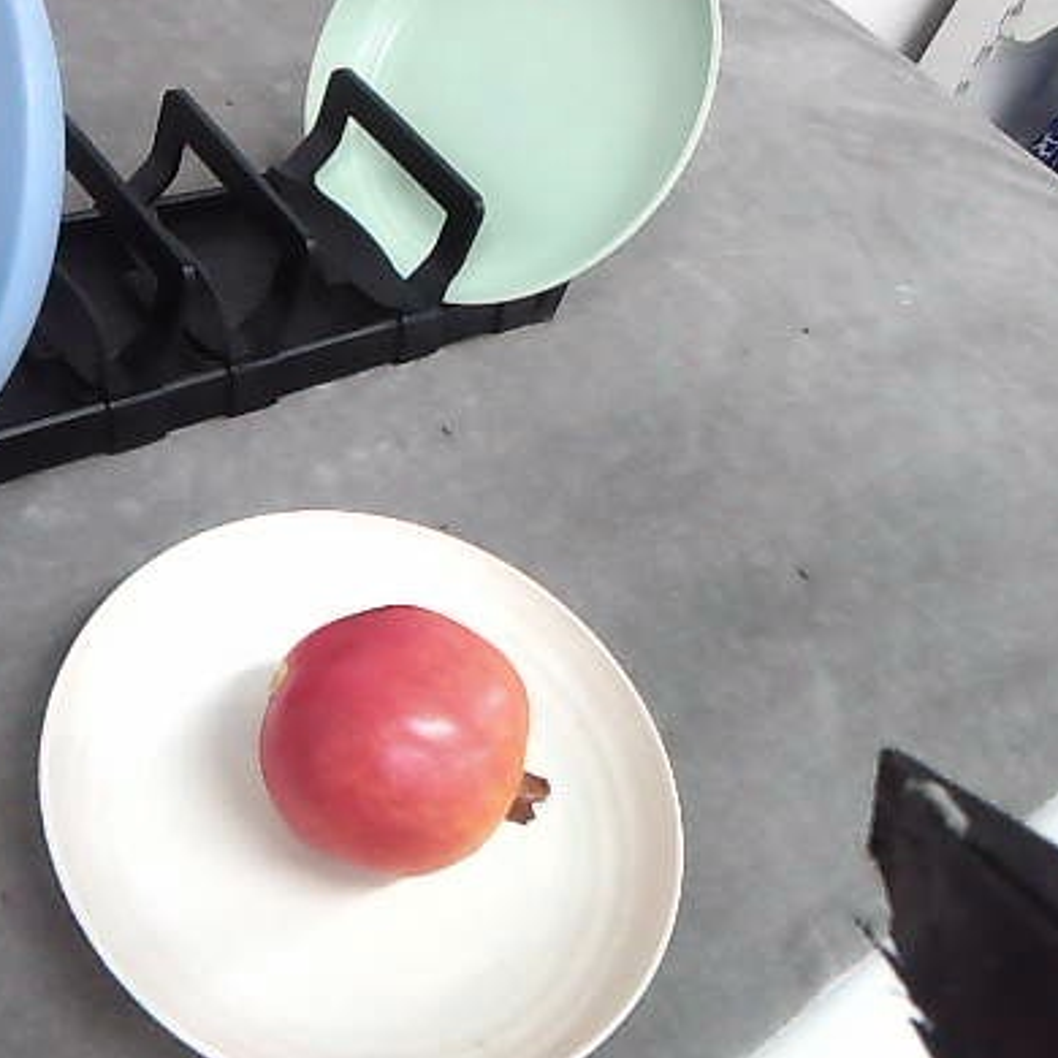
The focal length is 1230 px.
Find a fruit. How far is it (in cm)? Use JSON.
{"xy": [392, 736], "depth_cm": 34.3}
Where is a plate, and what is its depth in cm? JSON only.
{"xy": [155, 934], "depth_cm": 34.9}
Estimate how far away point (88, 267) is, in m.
0.523
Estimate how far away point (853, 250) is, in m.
0.754
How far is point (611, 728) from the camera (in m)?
0.433
